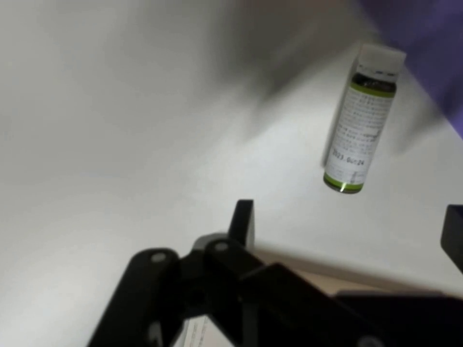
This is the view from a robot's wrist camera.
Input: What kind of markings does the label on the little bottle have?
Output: It has lines of small dark printed text on a white background, with green bands at the ends.
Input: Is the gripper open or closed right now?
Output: It looks open.
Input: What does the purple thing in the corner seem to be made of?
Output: It looks like it's made of fabric.
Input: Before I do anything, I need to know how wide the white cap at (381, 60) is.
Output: approximately 12 millimeters
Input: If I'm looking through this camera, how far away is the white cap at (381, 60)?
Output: approximately 172 millimeters
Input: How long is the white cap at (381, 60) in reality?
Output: approximately 22 millimeters
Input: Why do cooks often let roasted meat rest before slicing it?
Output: So it keeps more of its juices.
